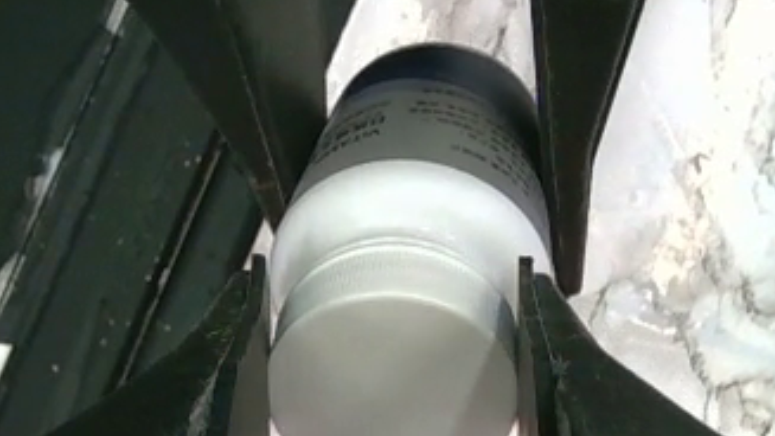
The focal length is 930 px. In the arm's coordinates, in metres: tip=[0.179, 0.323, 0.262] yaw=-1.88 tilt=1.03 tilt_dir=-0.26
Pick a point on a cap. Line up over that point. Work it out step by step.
Cap: pixel (394, 387)
Spot straight below the gripper: (404, 298)
Error right in the picture ≈ 0.000 m
Error up in the picture ≈ -0.014 m
Picture right, in the arm's axes = (cos(yaw), sin(yaw)) = (cos(-1.88), sin(-1.88)) = (-0.304, -0.953)
Picture up, in the arm's axes = (-sin(yaw), cos(yaw)) = (0.953, -0.304)
Move = error right × picture right + error up × picture up = 0.000 × (-0.304, -0.953) + (-0.014) × (0.953, -0.304) = (-0.013, 0.004) m
Target = tip + move = (0.179, 0.323) + (-0.013, 0.004) = (0.166, 0.327) m
Length of the move = √((-0.013)² + 0.004²) = 0.014 m
Lined up to begin with (within 0.02 m)? 0.014 < 0.02, so yes
